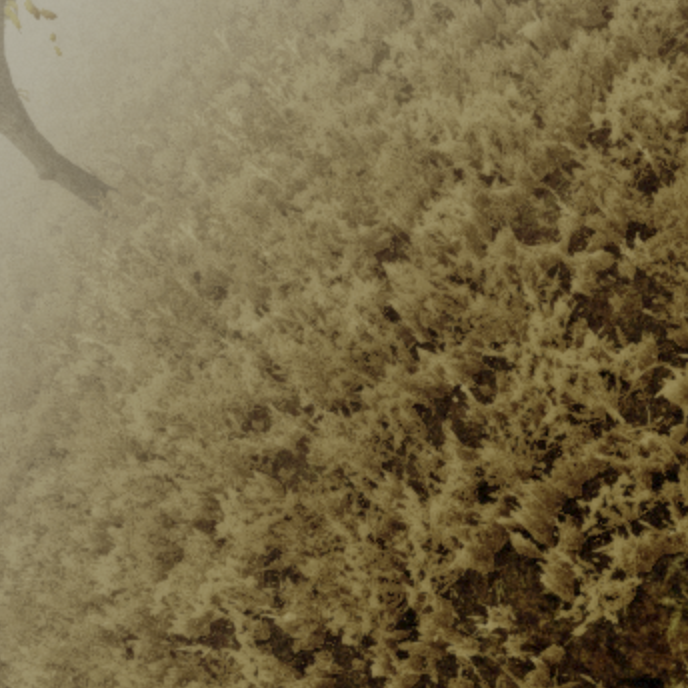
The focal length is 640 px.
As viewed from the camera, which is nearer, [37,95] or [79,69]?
[79,69]

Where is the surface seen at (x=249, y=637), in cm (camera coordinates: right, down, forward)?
(-65, 196, 415)

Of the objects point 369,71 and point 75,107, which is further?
point 75,107

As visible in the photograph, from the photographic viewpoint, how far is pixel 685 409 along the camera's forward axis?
136 inches

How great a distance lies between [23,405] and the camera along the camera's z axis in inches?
343

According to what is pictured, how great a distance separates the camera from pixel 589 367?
3.48 meters

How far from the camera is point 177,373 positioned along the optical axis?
21.0 feet

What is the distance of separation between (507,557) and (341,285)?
254 cm

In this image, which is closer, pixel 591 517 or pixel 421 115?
pixel 591 517

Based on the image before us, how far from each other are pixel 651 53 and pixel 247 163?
376 cm

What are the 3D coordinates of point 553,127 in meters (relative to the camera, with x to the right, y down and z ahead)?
(1.39, -1.46, 4.60)

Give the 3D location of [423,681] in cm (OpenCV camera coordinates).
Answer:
(45, 200, 377)

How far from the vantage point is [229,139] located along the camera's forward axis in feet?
23.6

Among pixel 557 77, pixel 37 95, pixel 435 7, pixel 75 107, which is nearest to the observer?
pixel 557 77

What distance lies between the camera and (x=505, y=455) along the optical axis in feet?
12.0

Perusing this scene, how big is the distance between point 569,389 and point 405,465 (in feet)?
4.41

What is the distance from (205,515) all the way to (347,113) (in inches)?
153

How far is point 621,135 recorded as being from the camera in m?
4.17

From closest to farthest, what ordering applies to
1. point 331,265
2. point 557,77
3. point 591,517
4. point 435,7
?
point 591,517
point 557,77
point 331,265
point 435,7

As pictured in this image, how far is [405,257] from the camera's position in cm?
547

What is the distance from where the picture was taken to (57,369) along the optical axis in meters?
8.78

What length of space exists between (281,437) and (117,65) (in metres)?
9.83

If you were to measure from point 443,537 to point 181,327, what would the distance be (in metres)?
3.99
